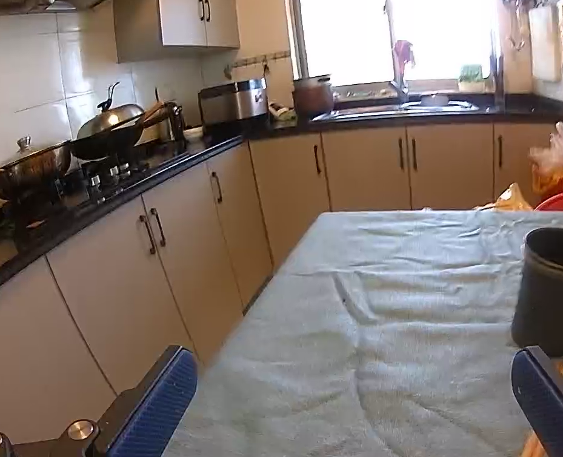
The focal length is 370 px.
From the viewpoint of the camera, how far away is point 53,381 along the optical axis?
726 mm

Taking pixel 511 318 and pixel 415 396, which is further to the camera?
pixel 511 318

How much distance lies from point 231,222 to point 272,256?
1.360 ft

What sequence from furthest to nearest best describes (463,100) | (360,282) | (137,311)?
(463,100), (137,311), (360,282)

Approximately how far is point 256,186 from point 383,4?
1.263 meters

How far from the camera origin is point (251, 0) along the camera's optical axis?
1938 millimetres

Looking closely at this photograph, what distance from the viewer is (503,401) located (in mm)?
237

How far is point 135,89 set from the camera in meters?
1.703

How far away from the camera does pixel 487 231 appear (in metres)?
0.514

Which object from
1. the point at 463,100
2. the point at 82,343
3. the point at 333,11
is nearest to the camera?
the point at 82,343

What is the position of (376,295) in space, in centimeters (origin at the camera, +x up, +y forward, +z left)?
(-7.9, 41.9, -11.0)

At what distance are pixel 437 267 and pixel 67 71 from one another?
1.580 meters

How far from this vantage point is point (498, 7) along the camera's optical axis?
4.831 feet

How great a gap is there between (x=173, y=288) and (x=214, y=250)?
0.931 ft

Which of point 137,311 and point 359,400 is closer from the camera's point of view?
point 359,400

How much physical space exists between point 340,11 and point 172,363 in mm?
2254

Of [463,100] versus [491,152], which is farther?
[463,100]

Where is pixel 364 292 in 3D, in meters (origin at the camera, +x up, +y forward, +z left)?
(-0.076, 0.431, -0.098)

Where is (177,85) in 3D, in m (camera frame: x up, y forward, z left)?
(0.821, 2.001, 0.632)

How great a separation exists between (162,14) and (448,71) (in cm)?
151.7

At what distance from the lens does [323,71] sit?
208.2 centimetres

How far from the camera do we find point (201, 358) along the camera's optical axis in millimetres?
1323

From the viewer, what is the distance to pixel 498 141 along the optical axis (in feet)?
4.251
